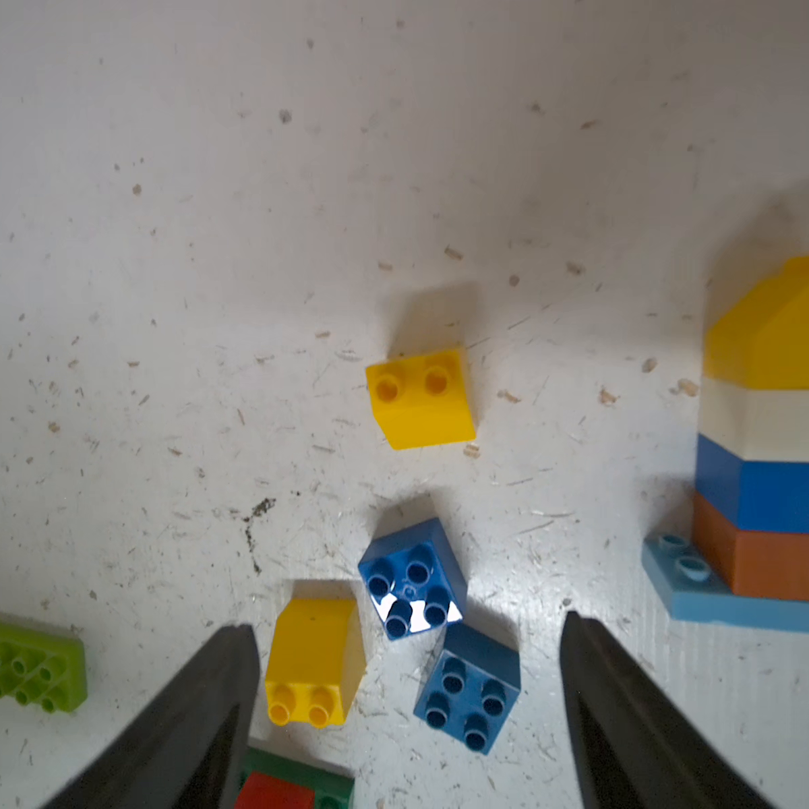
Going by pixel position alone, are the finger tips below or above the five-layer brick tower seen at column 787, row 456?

The finger tips appear below the five-layer brick tower seen at column 787, row 456 in the picture.

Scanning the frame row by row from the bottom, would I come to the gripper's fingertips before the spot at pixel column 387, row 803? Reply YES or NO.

NO.

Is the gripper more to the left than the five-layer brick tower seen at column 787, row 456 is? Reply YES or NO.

YES.

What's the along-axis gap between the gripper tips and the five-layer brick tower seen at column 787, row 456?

The forward distance from the fingertips along the tool axis to the five-layer brick tower seen at column 787, row 456 is 4.5 centimeters.

